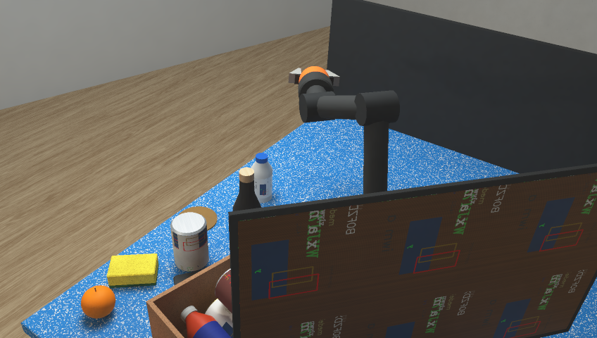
In camera coordinates, the bottle at pixel (262, 177) has a depth of 128.2 centimeters.
The sponge at pixel (133, 270) and the can at pixel (190, 241) are 13.1 centimeters apart.
Relative to the camera, the can at pixel (190, 241) sits at a depth of 106.7 centimeters.
In the comparison between the sponge at pixel (133, 270) and the spot at (203, 205), the closer to the camera is the sponge at pixel (133, 270).
The camera's distance to the spot at (154, 270) comes out to 107.1 centimeters.
